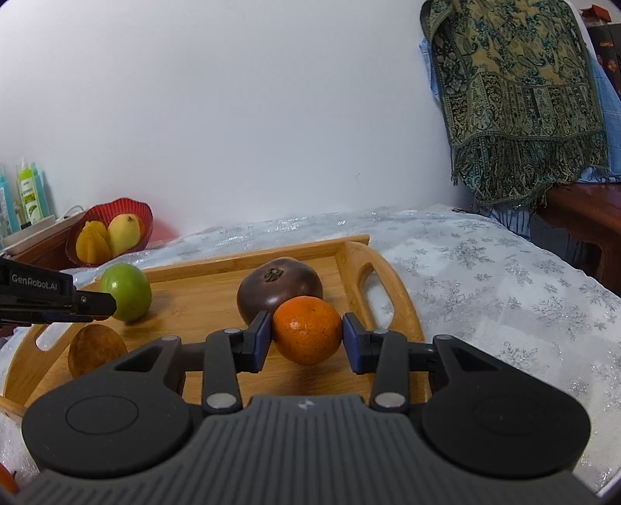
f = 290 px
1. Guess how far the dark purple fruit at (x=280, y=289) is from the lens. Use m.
About 0.200 m.
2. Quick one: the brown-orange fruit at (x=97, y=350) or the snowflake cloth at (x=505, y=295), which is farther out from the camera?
The snowflake cloth.
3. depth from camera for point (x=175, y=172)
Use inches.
About 24.8 in.
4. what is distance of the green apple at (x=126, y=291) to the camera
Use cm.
About 23.7 cm.
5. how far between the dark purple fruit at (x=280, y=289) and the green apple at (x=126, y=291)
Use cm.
About 15.9 cm.
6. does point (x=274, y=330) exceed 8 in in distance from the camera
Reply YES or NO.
NO.
